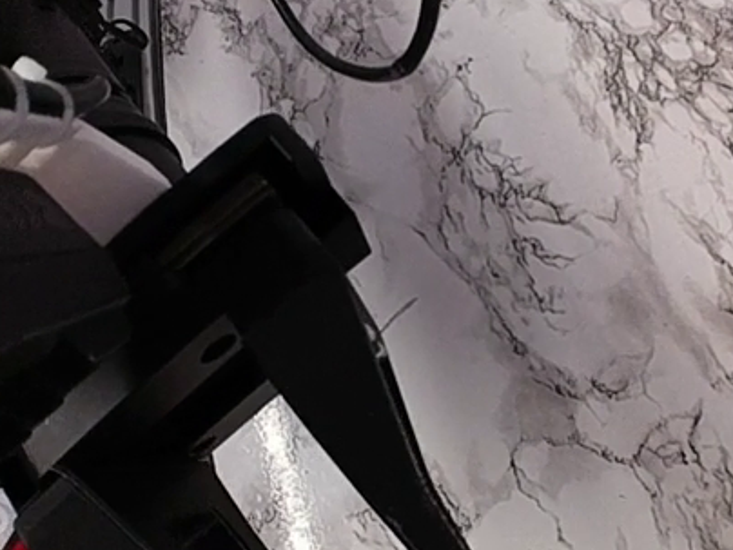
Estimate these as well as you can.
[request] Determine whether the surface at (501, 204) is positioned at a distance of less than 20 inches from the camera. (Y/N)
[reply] Y
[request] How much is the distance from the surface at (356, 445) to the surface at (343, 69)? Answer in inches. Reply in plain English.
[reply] Straight-line distance, the surface at (356, 445) to the surface at (343, 69): 14.6 inches.
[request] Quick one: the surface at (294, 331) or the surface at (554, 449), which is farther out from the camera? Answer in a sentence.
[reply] Given the surface at (554, 449) and the surface at (294, 331), the farther one from the lens is the surface at (554, 449).
